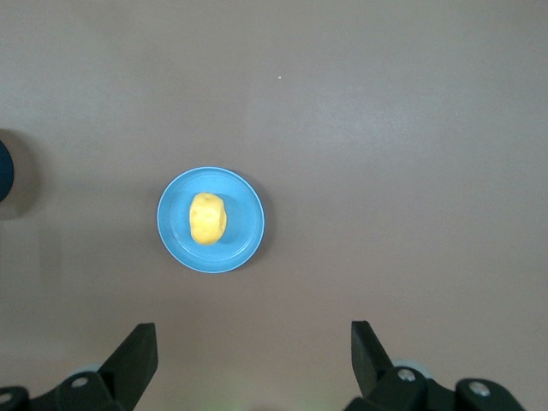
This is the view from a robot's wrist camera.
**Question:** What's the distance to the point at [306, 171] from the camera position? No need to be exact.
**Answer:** About 60 centimeters from the camera.

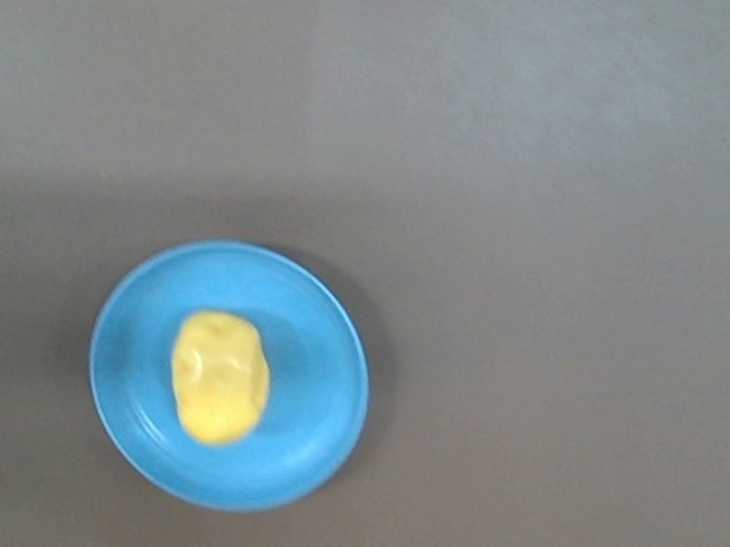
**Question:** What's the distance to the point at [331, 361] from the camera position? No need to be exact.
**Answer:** About 51 centimeters from the camera.

